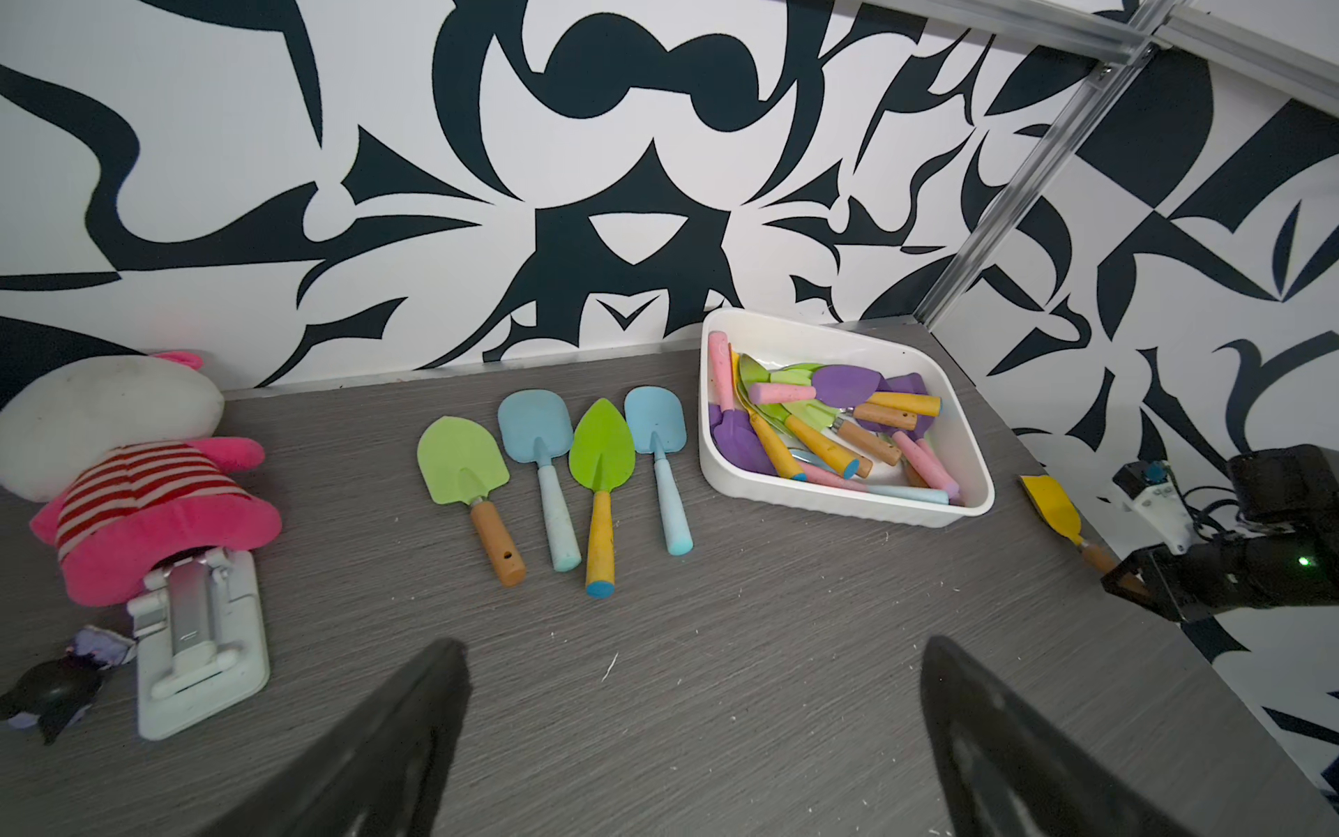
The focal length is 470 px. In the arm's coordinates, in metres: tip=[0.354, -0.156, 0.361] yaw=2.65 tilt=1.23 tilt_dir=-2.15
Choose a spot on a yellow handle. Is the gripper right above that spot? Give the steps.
Yellow handle: pixel (602, 515)
Going straight down, the gripper lands at: (574, 815)
Gap right in the picture ≈ -0.007 m (measured in the arm's xy plane; from this camera angle, the point appears right of the landing spot)
Gap up in the picture ≈ 0.213 m
Picture right, in the arm's axes = (cos(yaw), sin(yaw)) = (cos(2.65), sin(2.65)) = (-0.882, 0.472)
Picture up, in the arm's axes = (-sin(yaw), cos(yaw)) = (-0.472, -0.882)
Move = gap right * picture right + gap up * picture up = -0.007 * (-0.882, 0.472) + 0.213 * (-0.472, -0.882) = (-0.094, -0.191) m
Target = tip + move = (0.354, -0.156) + (-0.094, -0.191) = (0.260, -0.347) m
Length of the move = sqrt((-0.094)^2 + (-0.191)^2) = 0.213 m
Lined up (within 0.02 m)? 0.213 >= 0.02, so no
